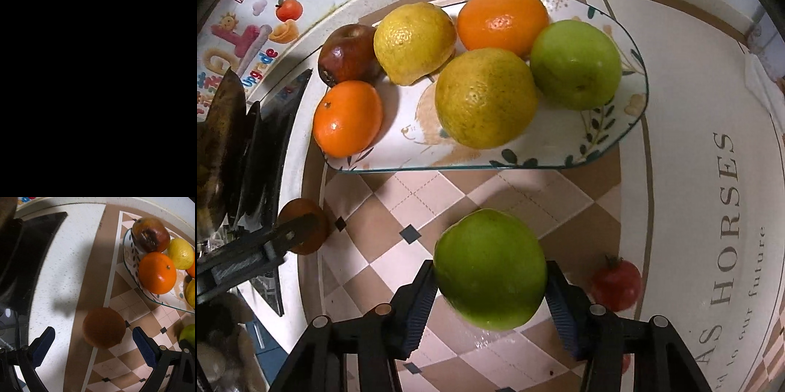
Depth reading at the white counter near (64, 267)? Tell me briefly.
Roughly 16.1 cm from the viewpoint.
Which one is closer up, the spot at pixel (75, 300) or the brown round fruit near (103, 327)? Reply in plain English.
The brown round fruit near (103, 327), by the look of it.
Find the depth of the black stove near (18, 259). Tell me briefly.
Maybe 16.1 cm.
